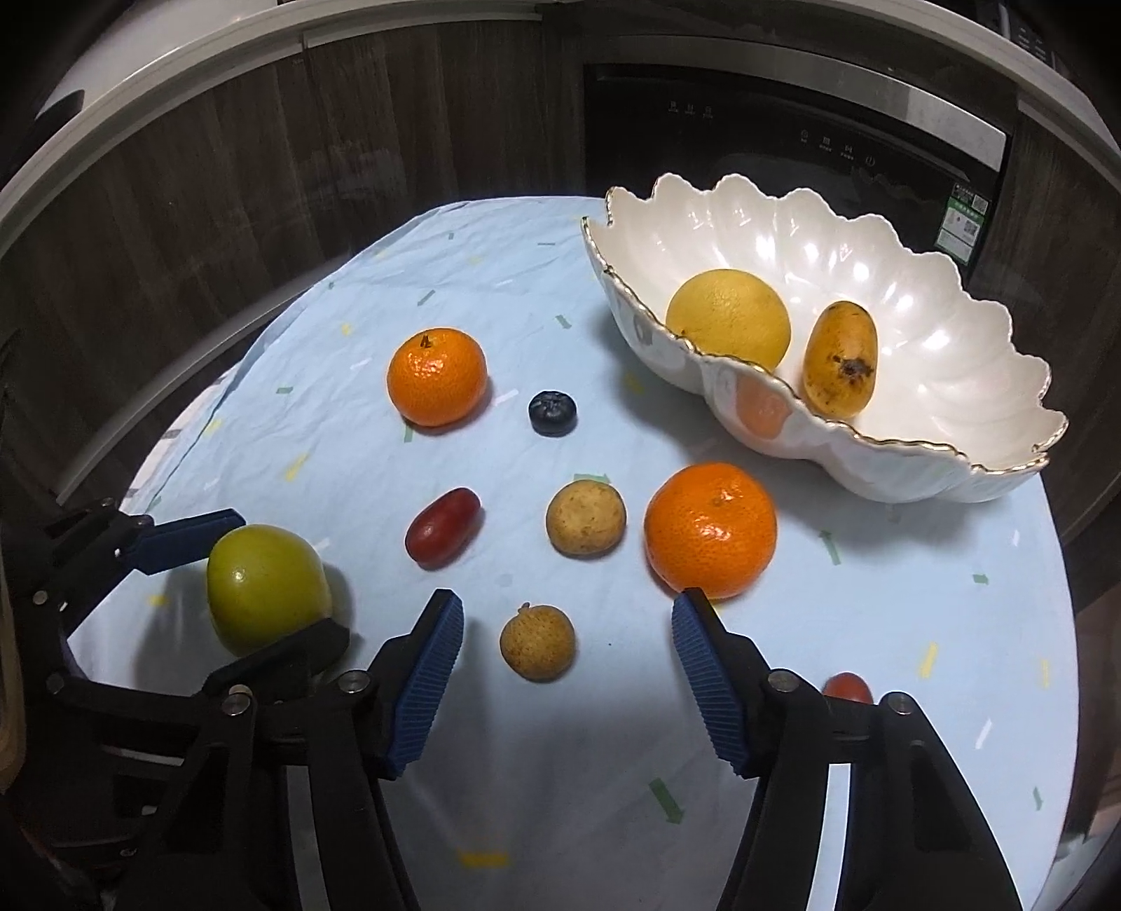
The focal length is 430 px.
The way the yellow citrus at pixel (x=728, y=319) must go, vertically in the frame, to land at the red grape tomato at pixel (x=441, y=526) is down.
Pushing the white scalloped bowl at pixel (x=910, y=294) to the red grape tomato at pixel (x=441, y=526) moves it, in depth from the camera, closer
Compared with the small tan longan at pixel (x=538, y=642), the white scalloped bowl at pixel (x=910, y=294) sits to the right in the photo.
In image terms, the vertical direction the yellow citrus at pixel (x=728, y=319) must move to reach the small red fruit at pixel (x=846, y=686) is down.
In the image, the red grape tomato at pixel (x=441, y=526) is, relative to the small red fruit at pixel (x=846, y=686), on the left.
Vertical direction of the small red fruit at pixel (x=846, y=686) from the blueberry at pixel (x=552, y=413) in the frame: down
